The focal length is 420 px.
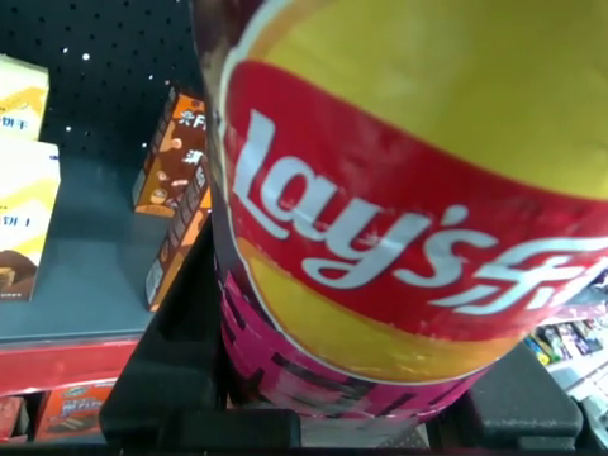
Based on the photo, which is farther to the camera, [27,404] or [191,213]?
[27,404]

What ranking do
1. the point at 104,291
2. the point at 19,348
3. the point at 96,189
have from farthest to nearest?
the point at 96,189, the point at 104,291, the point at 19,348

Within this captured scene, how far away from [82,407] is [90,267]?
0.984ft

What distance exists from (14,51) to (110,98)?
10.5 cm

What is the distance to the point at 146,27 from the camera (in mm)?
466

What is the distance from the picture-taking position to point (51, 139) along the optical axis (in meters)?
0.50

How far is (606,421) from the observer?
6.009 ft

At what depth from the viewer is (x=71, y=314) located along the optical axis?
36.8 centimetres

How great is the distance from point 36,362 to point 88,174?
0.832 feet

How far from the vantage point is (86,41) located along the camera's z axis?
44.9 cm

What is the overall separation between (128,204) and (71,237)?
9.0 centimetres

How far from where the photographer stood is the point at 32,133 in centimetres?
38.2

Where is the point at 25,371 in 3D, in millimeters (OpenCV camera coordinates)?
(-227, 117, 330)

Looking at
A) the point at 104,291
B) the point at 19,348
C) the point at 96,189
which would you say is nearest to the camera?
the point at 19,348

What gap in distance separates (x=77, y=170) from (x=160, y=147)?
4.98 inches

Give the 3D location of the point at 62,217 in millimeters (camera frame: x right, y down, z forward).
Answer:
(-263, -12, 442)

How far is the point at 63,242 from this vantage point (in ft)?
1.37

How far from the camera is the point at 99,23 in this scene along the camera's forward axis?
1.452ft

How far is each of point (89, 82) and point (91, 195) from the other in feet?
0.43

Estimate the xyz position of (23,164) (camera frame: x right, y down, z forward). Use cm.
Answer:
(-19.2, -4.4, 27.6)

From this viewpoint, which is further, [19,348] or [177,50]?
[177,50]

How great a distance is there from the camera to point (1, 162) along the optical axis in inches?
10.52
